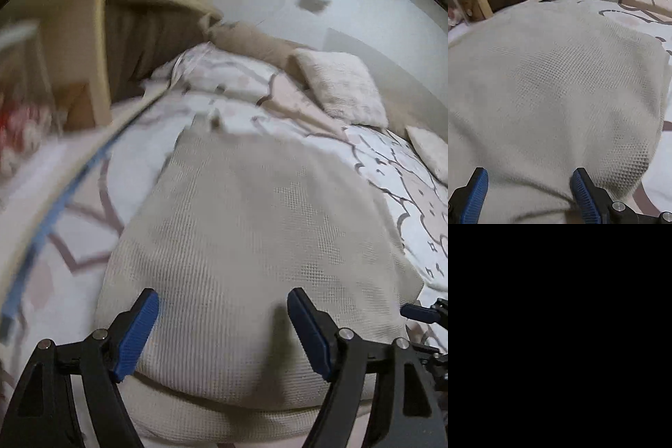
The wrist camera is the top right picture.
Looking at the folded beige waffle-knit garment at pixel x=544, y=100 and the spot at x=461, y=30, what sits nearer the lens is the folded beige waffle-knit garment at pixel x=544, y=100.
The z-distance from the camera to the spot at x=568, y=94 is 13.1 cm.
Seen from the camera, of the spot at x=494, y=203 and the spot at x=666, y=29 the further one is the spot at x=666, y=29.
From the viewpoint of this photo, the spot at x=457, y=31 is 41.1 cm away.
